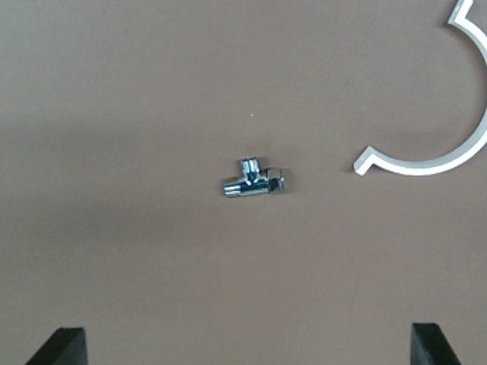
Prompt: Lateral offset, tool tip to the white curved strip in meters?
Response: Right by 0.185 meters.

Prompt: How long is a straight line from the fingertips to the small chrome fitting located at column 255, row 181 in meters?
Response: 0.376 meters.

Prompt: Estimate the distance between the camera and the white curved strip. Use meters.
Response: 0.525 meters.

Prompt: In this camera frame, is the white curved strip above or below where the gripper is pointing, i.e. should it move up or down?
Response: Up.

